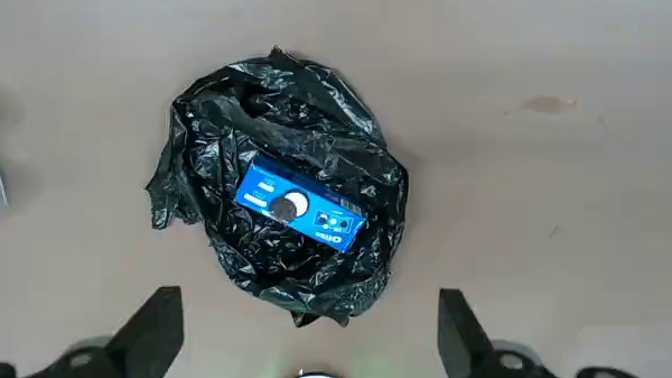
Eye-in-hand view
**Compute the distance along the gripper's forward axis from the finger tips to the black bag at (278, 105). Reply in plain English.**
The fingertips would draw even with the black bag at (278, 105) after a forward move of 38.3cm.

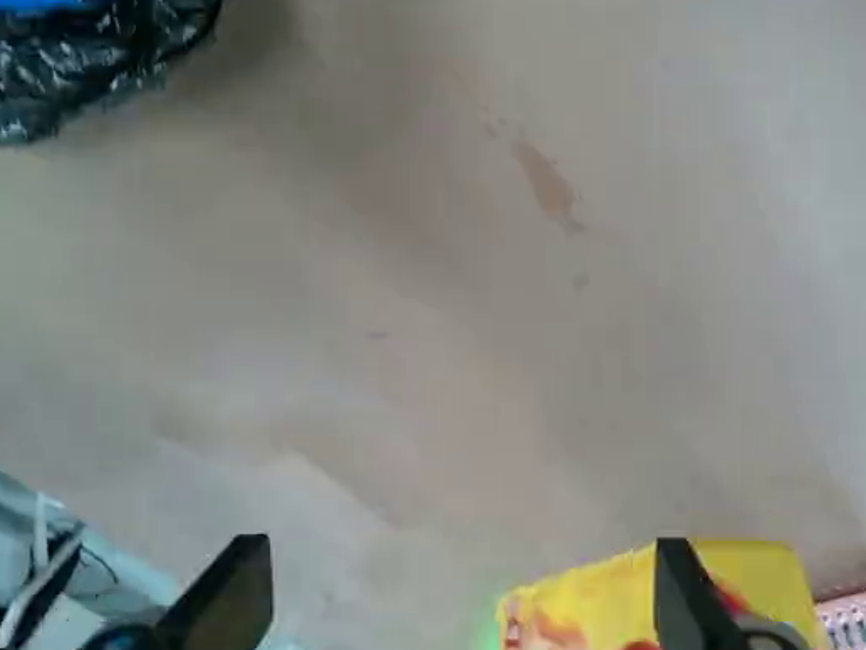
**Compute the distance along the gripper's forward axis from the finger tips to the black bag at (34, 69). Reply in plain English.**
The fingertips would draw even with the black bag at (34, 69) after a forward move of 26.1cm.

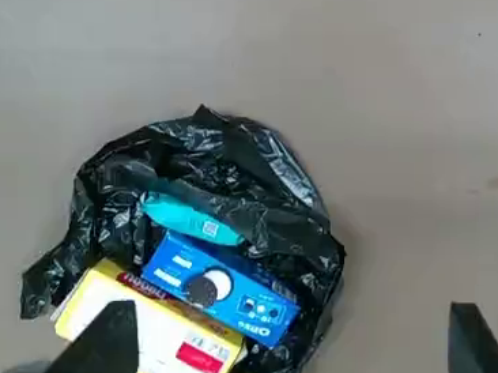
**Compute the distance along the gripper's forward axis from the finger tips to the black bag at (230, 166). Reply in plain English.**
The fingertips would draw even with the black bag at (230, 166) after a forward move of 39.6cm.

